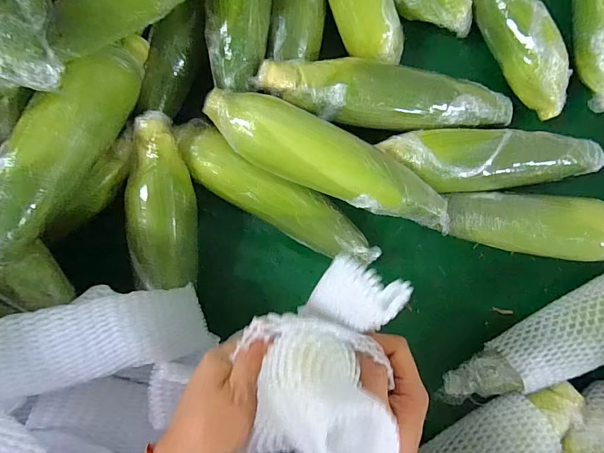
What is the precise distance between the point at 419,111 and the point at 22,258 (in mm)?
371

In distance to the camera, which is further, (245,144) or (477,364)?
(477,364)

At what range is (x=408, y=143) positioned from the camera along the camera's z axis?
1.264 ft

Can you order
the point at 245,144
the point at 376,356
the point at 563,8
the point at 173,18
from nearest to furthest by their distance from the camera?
the point at 376,356 < the point at 245,144 < the point at 173,18 < the point at 563,8

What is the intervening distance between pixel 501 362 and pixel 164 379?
0.325 meters

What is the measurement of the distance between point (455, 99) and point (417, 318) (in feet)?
0.802

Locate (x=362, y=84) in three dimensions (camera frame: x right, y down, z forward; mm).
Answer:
(58, -135, 364)

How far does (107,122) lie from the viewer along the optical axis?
36.5cm

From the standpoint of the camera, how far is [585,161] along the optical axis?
1.300 feet

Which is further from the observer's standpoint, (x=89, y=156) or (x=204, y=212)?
(x=204, y=212)

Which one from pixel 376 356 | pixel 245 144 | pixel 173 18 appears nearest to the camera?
pixel 376 356

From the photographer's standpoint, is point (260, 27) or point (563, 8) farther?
point (563, 8)

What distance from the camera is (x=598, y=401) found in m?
0.397

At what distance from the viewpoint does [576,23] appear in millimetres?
414

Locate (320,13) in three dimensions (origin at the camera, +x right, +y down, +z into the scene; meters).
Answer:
(0.020, -0.222, 0.401)

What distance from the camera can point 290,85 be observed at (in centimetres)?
36.5

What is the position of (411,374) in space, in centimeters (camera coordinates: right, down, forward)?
(8.3, 11.2, 29.4)

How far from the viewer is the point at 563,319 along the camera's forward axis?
15.31 inches

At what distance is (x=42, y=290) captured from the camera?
34.6 cm

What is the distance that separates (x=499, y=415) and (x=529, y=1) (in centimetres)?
42.6

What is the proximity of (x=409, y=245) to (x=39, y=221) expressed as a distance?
1.148 feet

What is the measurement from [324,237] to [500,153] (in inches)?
7.76

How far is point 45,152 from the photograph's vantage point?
12.84 inches
